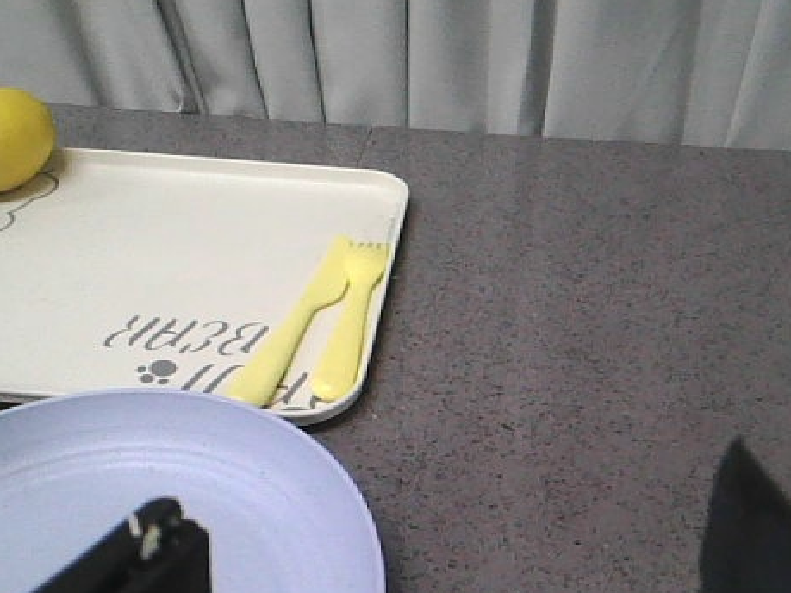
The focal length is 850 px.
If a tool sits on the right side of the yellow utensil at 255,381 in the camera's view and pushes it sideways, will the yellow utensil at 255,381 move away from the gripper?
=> yes
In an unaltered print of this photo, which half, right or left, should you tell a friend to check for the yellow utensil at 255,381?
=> left
